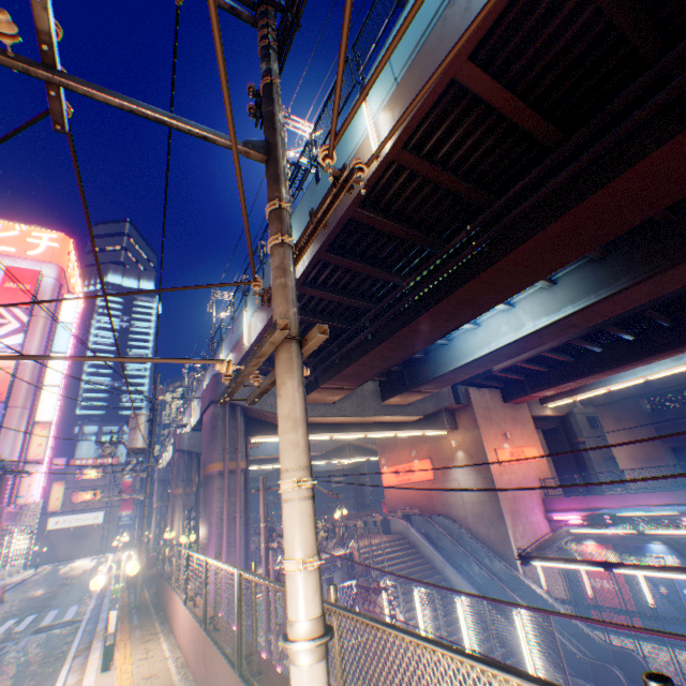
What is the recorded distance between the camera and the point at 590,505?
2119cm

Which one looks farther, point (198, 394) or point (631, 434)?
point (631, 434)

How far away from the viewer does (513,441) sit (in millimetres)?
24938

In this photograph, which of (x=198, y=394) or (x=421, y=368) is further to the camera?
(x=198, y=394)

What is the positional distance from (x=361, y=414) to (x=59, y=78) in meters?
18.6

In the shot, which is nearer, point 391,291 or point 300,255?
point 300,255

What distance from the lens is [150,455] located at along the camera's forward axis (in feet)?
53.2

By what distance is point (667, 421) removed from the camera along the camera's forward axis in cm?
3400

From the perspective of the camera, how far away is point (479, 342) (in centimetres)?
1520

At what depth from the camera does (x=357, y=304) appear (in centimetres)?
1227

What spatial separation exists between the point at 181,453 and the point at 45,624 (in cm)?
1371

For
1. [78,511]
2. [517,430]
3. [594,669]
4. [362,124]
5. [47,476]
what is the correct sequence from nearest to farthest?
[362,124] → [594,669] → [517,430] → [47,476] → [78,511]

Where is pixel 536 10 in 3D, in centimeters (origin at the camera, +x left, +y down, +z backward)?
(-305, -524, -540)

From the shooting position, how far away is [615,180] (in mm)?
6535

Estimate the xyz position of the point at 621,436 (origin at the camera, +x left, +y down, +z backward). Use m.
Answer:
(-30.08, 10.14, -37.09)

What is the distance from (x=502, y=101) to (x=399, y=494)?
29.6m

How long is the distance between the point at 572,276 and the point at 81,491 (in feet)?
208

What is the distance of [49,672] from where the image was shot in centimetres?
895

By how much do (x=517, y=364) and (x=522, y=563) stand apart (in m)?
13.9

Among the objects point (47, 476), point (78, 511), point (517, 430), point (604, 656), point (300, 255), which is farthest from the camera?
point (78, 511)

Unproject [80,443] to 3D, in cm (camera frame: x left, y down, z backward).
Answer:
(5592, 2138, -7319)

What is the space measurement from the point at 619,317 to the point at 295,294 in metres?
20.5

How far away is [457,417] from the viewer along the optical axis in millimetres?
25359
